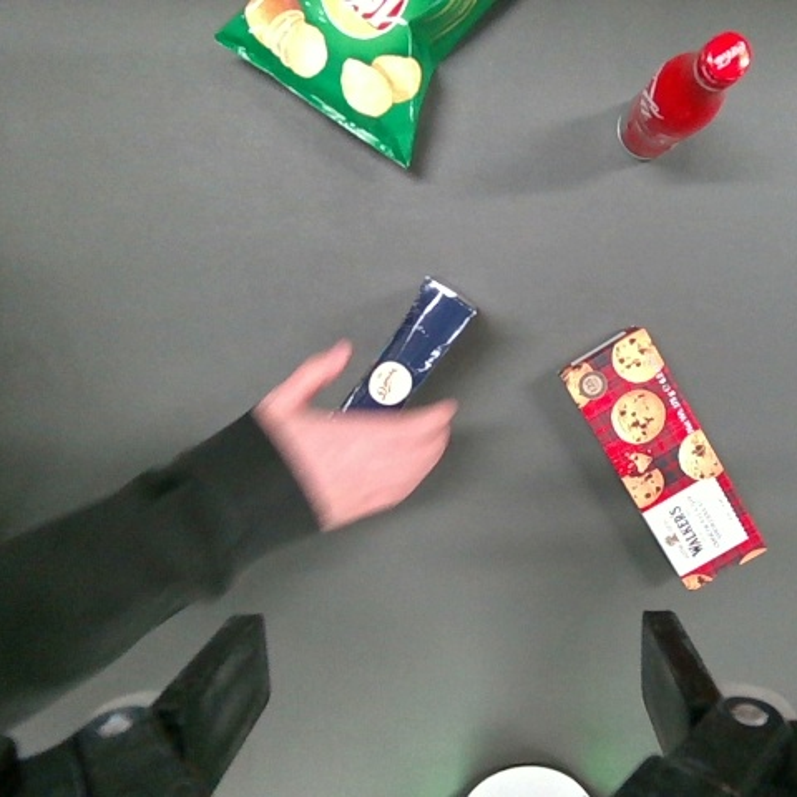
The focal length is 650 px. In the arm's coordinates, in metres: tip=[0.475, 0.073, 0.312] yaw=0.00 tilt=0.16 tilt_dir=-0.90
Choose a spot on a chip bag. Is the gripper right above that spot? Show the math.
Chip bag: pixel (361, 58)
Going straight down, the gripper lands at: (432, 357)
Gap right in the image ≈ -0.039 m
Gap up in the image ≈ 0.197 m
Image right, in the arm's axes = (cos(yaw), sin(yaw)) = (cos(0.00), sin(0.00)) = (1.000, 0.000)
Image up, in the arm's axes = (-sin(yaw), cos(yaw)) = (0.000, 1.000)
Move = gap right × image right + gap up × image up = -0.039 × (1.000, 0.000) + 0.197 × (0.000, 1.000) = (-0.039, 0.197) m
Goal = tip + move = (0.475, 0.073) + (-0.039, 0.197) = (0.436, 0.270) m
Length of the move = √((-0.039)² + 0.197²) = 0.201 m
Lined up (within 0.02 m)? 0.201 ≥ 0.02, so no
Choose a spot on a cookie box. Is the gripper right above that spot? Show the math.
Cookie box: pixel (621, 386)
Going straight down, the gripper lands at: (432, 357)
Gap right in the image ≈ 0.143 m
Gap up in the image ≈ -0.030 m
Image right, in the arm's axes = (cos(yaw), sin(yaw)) = (cos(0.00), sin(0.00)) = (1.000, 0.000)
Image up, in the arm's axes = (-sin(yaw), cos(yaw)) = (0.000, 1.000)
Move = gap right × image right + gap up × image up = 0.143 × (1.000, 0.000) + (-0.030) × (0.000, 1.000) = (0.143, -0.030) m
Goal = tip + move = (0.475, 0.073) + (0.143, -0.030) = (0.618, 0.043) m
Length of the move = √(0.143² + (-0.030)²) = 0.146 m
Lined up (within 0.02 m)? 0.146 ≥ 0.02, so no
